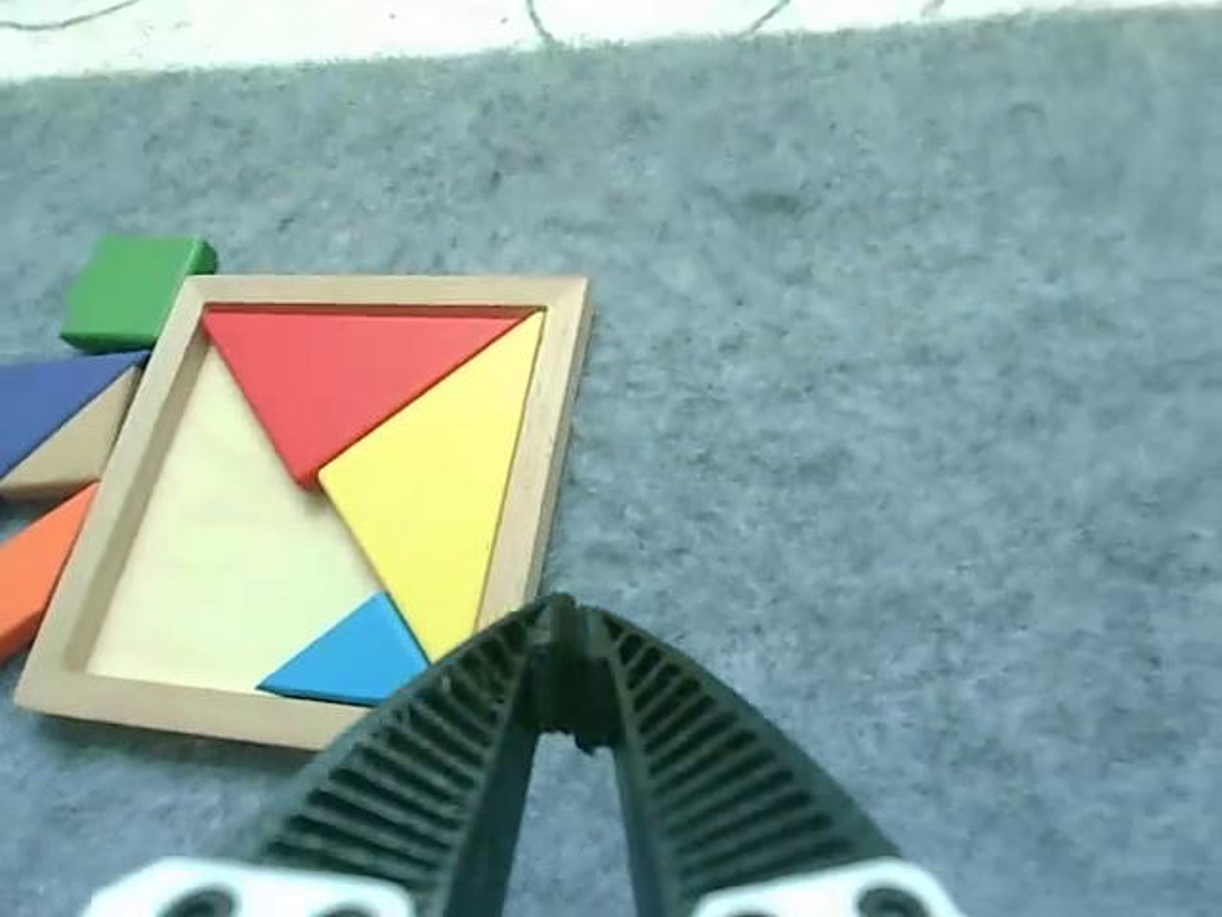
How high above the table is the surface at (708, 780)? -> 8.3 cm.
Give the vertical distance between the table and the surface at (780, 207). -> 0.0 cm.
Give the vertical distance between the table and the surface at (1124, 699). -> 0.0 cm.
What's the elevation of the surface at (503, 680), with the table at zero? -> 7.5 cm.
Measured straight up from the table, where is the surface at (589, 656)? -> 6.9 cm.
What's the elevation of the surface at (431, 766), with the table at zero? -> 8.8 cm.
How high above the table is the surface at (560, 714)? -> 6.4 cm.
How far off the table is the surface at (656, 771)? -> 8.2 cm.
